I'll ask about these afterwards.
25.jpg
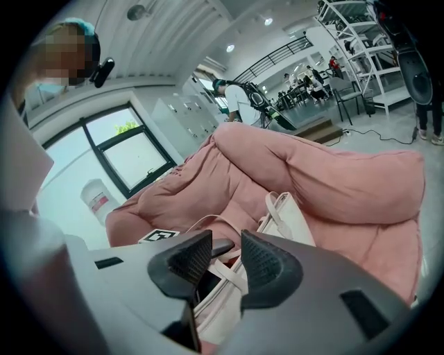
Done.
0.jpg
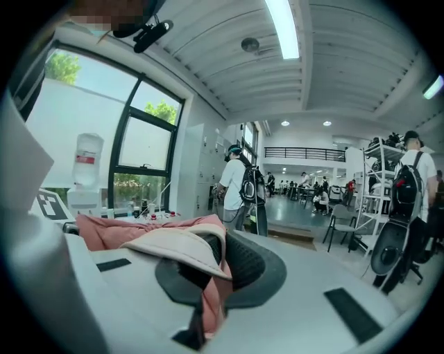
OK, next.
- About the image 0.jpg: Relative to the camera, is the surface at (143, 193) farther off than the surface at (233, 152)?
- Yes
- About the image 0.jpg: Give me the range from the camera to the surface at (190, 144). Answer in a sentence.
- Measured from the camera, the surface at (190, 144) is 160.0 centimetres away.
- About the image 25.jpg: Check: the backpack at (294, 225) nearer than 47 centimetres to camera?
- Yes
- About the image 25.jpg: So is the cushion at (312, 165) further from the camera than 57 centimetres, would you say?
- No
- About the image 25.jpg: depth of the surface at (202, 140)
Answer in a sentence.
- From the lens, the surface at (202, 140) is about 150.3 centimetres away.
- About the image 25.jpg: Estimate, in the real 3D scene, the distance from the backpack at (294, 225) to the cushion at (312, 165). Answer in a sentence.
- The straight-line distance between the backpack at (294, 225) and the cushion at (312, 165) is 17.5 centimetres.
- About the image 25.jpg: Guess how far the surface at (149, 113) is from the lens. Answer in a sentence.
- The picture puts the surface at (149, 113) at a depth of 138.1 centimetres.
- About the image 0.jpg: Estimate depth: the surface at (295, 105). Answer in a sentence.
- The picture puts the surface at (295, 105) at a depth of 177.7 centimetres.
